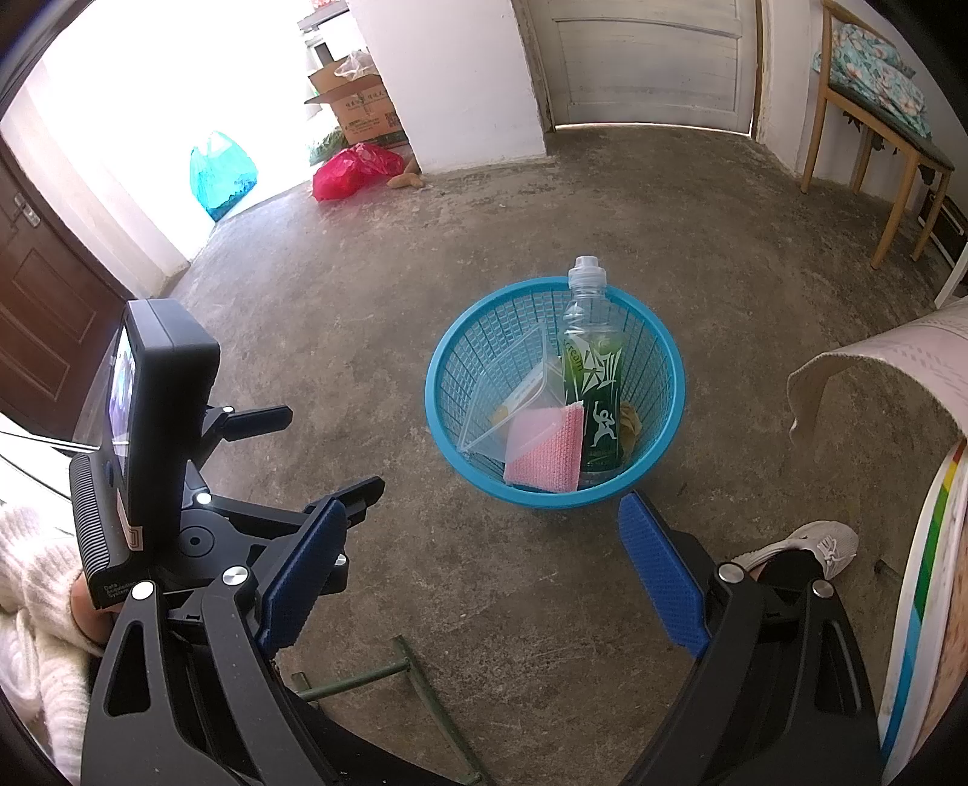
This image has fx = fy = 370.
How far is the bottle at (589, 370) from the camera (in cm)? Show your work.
True size: about 5.8 cm
Edges: (563, 370), (621, 370)
Size in the image = 621 - 563 = 58 px
Distance = focal length * true size / size in the image = 370 * 5.8 / 58 = 37.0 cm
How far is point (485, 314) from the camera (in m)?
0.410
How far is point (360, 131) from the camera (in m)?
1.108
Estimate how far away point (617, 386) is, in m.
0.354
